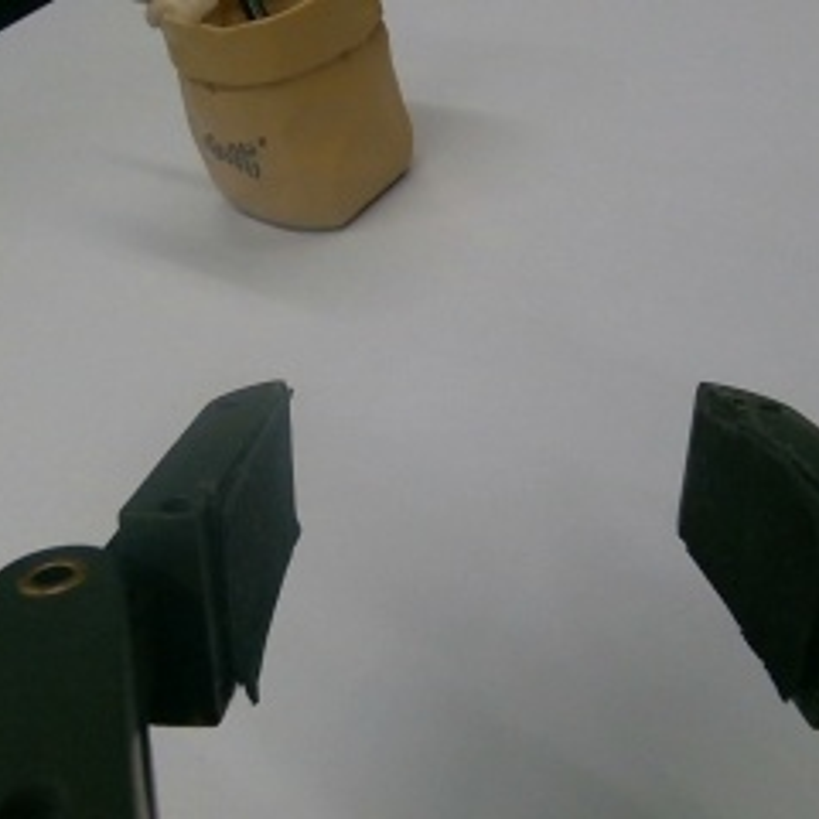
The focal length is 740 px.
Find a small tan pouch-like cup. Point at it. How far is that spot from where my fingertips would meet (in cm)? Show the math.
Where the fingertips would meet: pixel (484, 452), depth ≈ 11.2 cm
Small tan pouch-like cup: pixel (298, 121), depth ≈ 24.4 cm
Forward = object depth - fingertip depth = 24.4 - 11.2 = 13.2 cm
Right of the fingertips ≈ -5.1 cm
Down from the fingertips ≈ -10.1 cm
Total distance = sqrt(forward^2 + right^2 + down^2) = sqrt(13.2^2 + (-5.1)^2 + (-10.1)^2) = 17.4 cm
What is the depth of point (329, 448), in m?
0.21
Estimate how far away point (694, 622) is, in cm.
15.2
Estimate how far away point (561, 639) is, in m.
0.16
